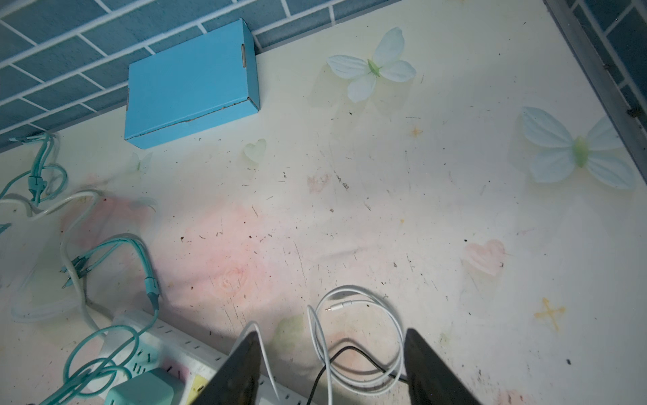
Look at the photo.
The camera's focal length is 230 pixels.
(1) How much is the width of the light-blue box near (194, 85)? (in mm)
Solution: Roughly 135 mm
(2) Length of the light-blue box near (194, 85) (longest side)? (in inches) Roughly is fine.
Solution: Roughly 8 in
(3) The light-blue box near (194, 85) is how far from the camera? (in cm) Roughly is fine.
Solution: Roughly 32 cm
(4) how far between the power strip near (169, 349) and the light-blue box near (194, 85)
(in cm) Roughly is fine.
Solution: Roughly 32 cm
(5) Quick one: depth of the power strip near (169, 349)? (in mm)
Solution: Roughly 244 mm
